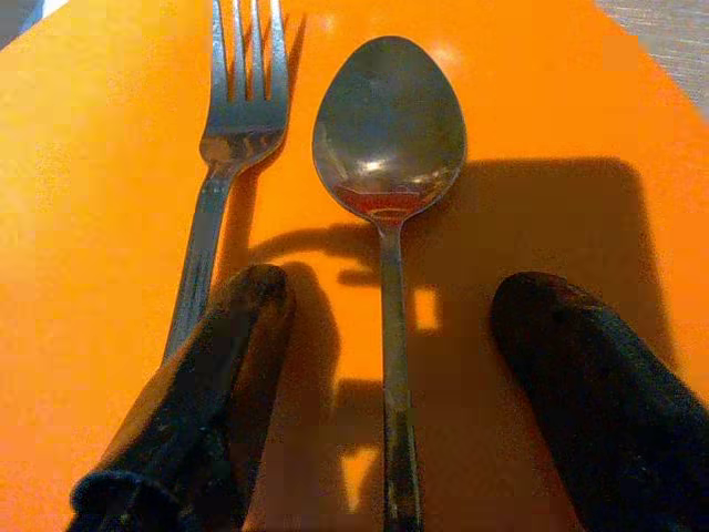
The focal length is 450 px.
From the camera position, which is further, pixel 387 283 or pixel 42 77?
pixel 42 77

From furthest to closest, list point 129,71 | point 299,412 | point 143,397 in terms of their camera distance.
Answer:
1. point 129,71
2. point 299,412
3. point 143,397

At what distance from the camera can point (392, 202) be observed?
0.110 meters

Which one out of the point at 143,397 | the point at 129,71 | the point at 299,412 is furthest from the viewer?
the point at 129,71

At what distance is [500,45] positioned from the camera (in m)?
0.131

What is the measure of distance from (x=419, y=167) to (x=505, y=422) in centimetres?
6.1

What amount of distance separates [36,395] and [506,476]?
10.4 centimetres

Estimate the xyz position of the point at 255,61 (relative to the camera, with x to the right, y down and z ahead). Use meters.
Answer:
(-0.030, -0.060, 0.133)

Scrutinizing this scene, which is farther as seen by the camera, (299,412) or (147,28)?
(147,28)

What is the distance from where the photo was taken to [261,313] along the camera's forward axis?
80 millimetres

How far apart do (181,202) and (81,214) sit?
2.6 cm

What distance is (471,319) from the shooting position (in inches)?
4.19

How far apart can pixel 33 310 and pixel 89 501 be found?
0.241ft

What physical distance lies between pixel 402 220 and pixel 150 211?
6.7 centimetres

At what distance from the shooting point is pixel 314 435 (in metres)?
0.096

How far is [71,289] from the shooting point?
0.363ft

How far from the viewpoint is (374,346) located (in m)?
0.102

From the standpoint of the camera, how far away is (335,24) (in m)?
0.138

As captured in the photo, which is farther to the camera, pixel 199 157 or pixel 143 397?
pixel 199 157

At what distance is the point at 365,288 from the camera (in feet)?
0.356

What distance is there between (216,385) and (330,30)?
0.370ft

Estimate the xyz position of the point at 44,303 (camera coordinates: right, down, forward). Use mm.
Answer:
(-76, 10, 110)

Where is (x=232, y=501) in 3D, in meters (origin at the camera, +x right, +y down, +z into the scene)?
(-0.018, 0.036, 0.066)
